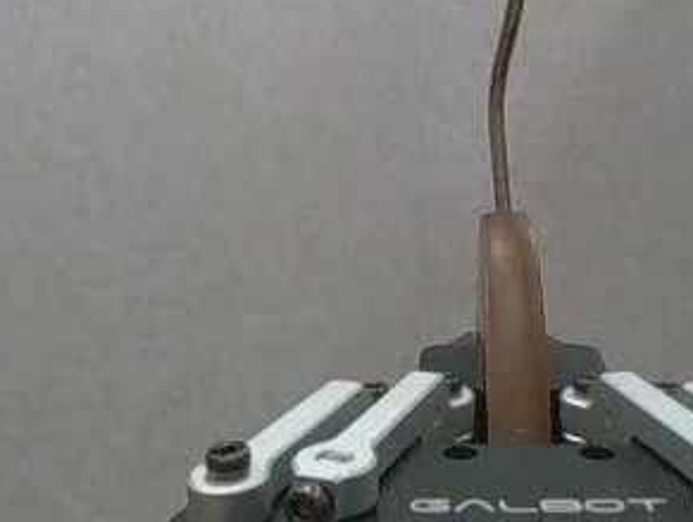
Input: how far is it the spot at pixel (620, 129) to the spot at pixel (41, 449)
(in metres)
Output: 1.08
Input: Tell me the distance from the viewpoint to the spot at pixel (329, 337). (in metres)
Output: 1.53
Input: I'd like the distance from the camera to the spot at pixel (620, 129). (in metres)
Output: 1.65
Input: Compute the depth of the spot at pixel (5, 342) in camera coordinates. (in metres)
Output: 1.48
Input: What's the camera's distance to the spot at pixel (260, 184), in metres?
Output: 1.56
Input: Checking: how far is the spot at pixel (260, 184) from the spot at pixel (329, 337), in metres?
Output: 0.27
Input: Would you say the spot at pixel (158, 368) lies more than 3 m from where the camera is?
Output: no
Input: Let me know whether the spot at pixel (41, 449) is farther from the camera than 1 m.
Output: yes
